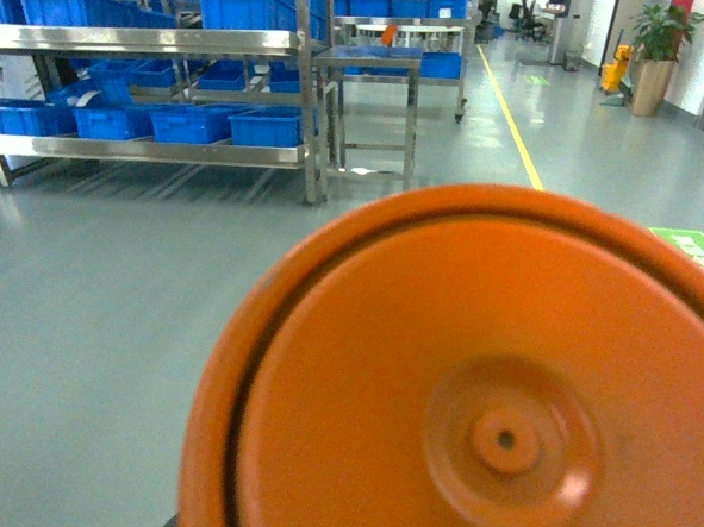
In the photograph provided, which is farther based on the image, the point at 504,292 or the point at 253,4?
the point at 253,4

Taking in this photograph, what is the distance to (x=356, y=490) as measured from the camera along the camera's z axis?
84mm

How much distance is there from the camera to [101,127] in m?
2.613

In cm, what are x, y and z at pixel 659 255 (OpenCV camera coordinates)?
(6.2, -0.2, 9.5)

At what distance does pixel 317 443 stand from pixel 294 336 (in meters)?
0.020

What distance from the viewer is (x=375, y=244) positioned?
100 mm

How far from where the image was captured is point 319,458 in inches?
3.34

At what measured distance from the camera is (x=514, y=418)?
91 mm

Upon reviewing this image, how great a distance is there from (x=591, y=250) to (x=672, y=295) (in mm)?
17

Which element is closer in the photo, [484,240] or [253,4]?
[484,240]

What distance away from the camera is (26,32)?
2.344 metres

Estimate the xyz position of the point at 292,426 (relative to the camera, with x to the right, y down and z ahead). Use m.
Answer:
(-0.011, 0.030, 0.086)

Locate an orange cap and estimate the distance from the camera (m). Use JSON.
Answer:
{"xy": [478, 393], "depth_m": 0.095}

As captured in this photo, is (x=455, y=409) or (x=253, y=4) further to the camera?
(x=253, y=4)

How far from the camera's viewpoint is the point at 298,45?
2299 millimetres

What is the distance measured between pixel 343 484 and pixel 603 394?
52mm

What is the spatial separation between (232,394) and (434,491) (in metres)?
0.041

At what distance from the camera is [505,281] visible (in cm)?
9.8
